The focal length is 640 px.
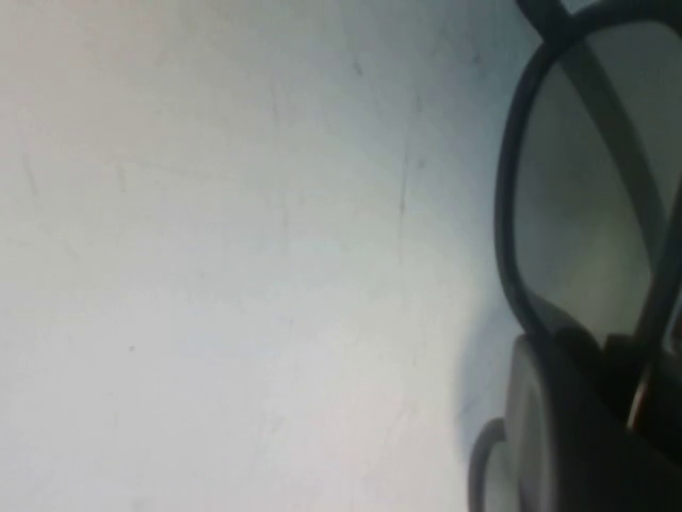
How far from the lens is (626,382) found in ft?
0.365

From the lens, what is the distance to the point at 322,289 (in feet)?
0.476

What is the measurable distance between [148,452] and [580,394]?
0.114 metres

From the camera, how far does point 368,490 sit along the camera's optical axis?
0.539 ft

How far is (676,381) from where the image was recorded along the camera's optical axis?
0.098m

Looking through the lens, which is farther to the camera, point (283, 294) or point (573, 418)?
point (283, 294)

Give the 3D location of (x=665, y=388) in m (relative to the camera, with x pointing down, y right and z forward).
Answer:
(0.018, 0.050, 0.100)

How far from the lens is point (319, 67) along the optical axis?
12.8 centimetres

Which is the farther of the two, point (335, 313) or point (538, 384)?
point (335, 313)

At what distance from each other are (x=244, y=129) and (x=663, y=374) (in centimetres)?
8.7

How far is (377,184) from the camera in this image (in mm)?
136

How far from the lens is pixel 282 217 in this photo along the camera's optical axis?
0.138m

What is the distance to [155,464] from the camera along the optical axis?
0.547ft

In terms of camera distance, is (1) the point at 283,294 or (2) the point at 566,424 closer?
(2) the point at 566,424

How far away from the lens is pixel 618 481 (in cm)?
7.1

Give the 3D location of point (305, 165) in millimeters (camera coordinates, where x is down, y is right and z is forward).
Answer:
(-22, -7, 134)

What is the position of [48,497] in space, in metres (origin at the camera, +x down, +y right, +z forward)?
(0.060, -0.077, 0.172)

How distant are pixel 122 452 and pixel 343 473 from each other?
2.23 inches
